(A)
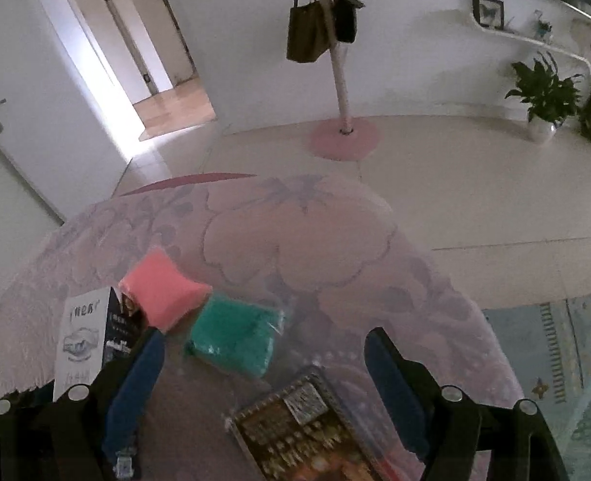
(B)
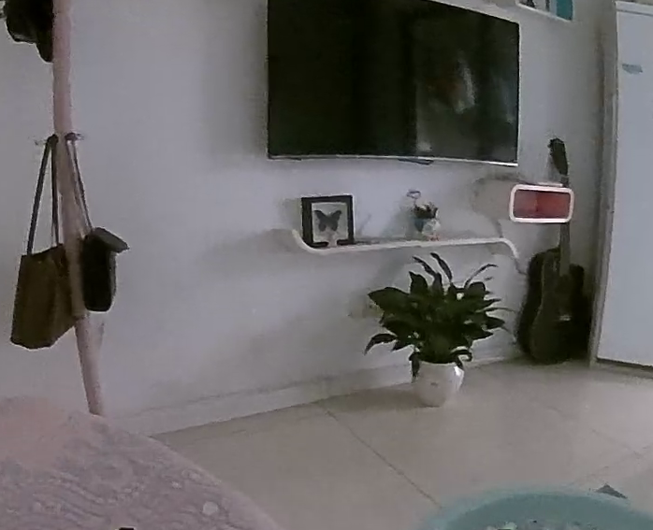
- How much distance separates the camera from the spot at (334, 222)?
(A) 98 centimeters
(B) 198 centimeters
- B
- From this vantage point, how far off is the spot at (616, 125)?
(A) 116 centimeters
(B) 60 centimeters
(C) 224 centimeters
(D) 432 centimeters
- C
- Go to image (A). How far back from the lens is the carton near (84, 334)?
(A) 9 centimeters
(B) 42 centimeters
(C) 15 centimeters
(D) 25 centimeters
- C
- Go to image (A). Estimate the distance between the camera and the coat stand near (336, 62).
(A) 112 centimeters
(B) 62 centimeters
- A
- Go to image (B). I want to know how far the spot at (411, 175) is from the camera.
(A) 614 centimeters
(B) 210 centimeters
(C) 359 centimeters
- B
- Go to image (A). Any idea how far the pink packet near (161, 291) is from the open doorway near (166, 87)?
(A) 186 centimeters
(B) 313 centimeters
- B
